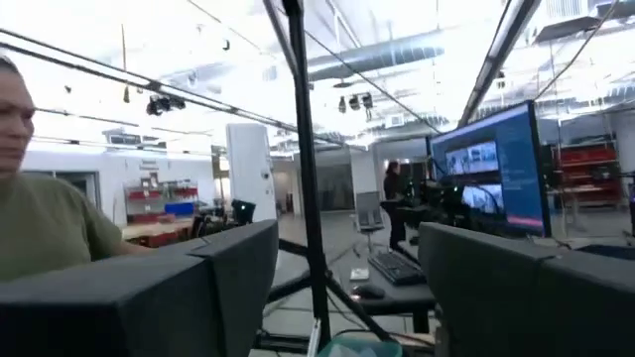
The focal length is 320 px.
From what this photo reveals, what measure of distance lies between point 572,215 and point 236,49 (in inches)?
206.88

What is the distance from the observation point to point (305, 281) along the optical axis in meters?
0.99

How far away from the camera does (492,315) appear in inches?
2.95

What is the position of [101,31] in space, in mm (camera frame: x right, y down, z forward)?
(-2380, -1633, 3498)

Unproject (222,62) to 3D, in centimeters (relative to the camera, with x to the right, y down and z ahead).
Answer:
(-125.4, -153.2, 420.2)

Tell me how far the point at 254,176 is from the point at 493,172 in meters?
4.02

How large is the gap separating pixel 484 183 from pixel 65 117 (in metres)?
5.81

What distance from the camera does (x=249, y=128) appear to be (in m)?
4.89

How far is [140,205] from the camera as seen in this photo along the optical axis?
17.016 feet

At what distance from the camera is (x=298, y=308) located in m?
3.40

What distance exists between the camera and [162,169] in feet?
17.41

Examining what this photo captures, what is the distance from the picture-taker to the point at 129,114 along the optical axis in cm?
520.4

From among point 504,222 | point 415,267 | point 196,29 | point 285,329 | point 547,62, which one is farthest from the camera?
point 547,62

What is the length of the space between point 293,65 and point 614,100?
18.733ft

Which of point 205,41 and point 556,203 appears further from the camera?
point 556,203

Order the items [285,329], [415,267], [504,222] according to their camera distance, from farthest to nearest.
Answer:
[285,329] → [415,267] → [504,222]

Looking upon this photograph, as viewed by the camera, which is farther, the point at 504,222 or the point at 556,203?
the point at 556,203

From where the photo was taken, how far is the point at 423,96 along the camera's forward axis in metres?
5.32

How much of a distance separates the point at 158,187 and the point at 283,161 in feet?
6.93

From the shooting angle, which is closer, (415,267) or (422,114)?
(415,267)

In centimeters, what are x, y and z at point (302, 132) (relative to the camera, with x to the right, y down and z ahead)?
(-4.7, -13.7, 92.8)

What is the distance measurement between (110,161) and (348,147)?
3812 mm

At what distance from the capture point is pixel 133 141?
522.1cm
